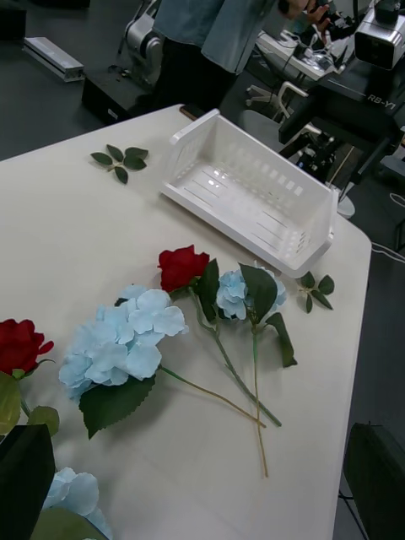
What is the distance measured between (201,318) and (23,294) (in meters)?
0.261

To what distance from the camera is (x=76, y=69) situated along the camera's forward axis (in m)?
2.291

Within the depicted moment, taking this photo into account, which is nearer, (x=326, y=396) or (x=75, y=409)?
(x=75, y=409)

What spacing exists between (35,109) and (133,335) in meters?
2.099

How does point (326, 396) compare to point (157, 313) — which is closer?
point (157, 313)

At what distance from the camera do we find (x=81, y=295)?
1.548 feet

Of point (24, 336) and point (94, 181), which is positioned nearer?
point (24, 336)

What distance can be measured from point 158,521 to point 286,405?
244 mm

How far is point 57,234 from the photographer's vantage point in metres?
0.522

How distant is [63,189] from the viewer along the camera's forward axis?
1.929ft

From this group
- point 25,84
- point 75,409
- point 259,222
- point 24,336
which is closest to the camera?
point 24,336

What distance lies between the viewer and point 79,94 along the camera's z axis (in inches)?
88.76

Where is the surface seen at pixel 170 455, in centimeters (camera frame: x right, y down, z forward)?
(-3.6, 22.0, 39.1)

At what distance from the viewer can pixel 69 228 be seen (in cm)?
53.9

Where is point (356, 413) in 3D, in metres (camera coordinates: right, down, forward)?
(0.746, 0.685, 1.571)

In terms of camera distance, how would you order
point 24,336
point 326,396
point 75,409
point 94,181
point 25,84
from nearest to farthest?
point 24,336, point 75,409, point 326,396, point 94,181, point 25,84

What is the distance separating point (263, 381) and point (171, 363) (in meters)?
0.152

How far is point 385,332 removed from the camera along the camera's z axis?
6.750 feet

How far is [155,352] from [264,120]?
6.655 feet

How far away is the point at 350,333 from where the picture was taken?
679 millimetres

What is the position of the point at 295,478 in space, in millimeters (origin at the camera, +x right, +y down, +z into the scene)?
(127, 280, 438)

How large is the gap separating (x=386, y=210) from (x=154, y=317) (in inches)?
143.43

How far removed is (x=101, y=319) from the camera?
1.259 feet
